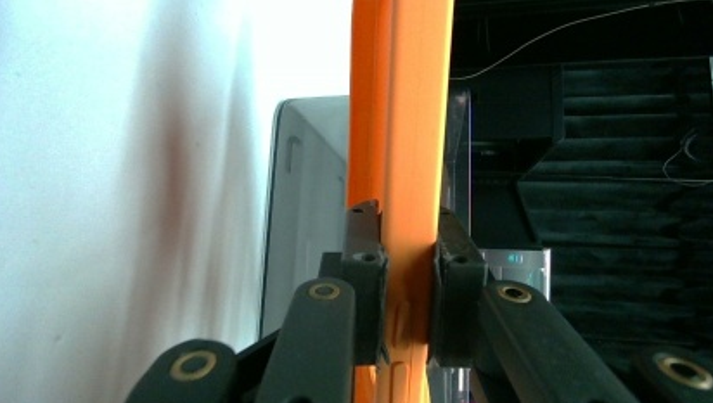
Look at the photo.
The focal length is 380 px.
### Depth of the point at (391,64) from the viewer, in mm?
It's about 74 mm away.

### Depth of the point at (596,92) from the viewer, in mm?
It's about 1859 mm away.

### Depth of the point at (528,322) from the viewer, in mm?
It's about 60 mm away.

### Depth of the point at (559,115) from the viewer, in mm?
It's about 1269 mm away.

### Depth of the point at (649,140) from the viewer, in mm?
It's about 1798 mm away.

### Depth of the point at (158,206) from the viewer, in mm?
It's about 117 mm away.

